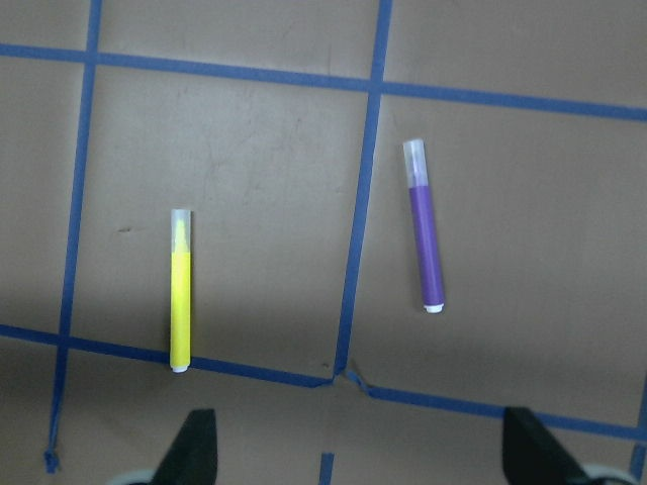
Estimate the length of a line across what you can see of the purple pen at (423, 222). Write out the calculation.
Actual span ≈ 13.5 cm
Edge pixels: (412, 140), (435, 313)
Span in pixels = √((435 − 412)² + (313 − 140)²) = 175 px
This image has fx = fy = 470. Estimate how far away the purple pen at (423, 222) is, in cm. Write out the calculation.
Distance = focal length × actual span / span in pixels = 470 × 13.5 / 175 = 36.3 cm
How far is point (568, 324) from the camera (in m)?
0.362
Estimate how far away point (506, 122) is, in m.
0.361
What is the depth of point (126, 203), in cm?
39.2
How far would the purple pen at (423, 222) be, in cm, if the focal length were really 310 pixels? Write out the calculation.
Distance = focal length × actual span / span in pixels = 310 × 13.5 / 175 = 23.9 cm
